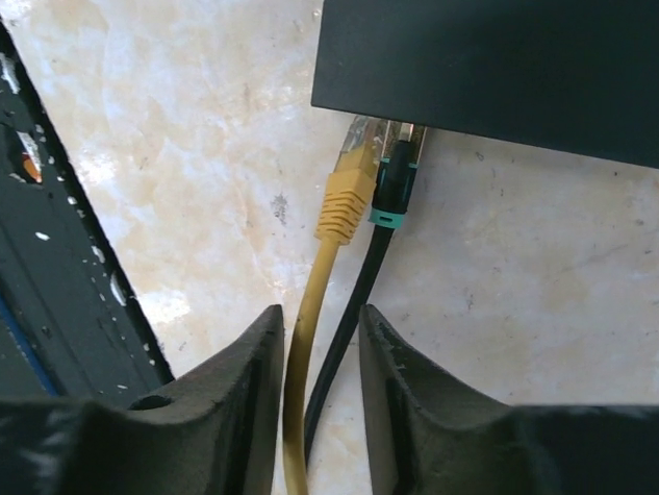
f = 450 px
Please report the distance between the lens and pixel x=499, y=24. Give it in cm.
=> I'd say 11.2 cm.
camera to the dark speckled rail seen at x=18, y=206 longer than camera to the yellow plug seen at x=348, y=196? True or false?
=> True.
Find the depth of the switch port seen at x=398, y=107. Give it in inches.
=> The camera is 4.9 in from the switch port seen at x=398, y=107.
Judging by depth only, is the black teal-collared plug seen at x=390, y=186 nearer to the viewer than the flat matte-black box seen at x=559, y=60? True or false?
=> False.
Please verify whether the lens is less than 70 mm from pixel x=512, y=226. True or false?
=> False.
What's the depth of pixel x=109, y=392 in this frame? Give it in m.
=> Looks like 0.216 m.
